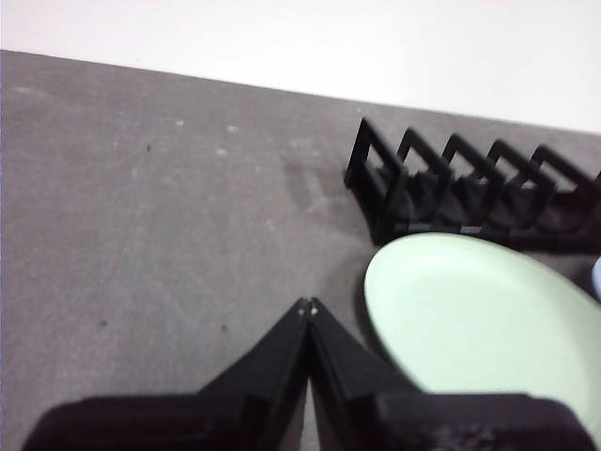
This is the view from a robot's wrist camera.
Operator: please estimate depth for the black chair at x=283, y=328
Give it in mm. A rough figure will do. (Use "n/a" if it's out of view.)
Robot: n/a
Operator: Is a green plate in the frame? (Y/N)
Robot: Y
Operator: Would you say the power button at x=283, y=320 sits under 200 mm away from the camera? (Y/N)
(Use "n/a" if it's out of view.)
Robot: n/a
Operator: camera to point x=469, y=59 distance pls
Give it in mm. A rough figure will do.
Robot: 759 mm
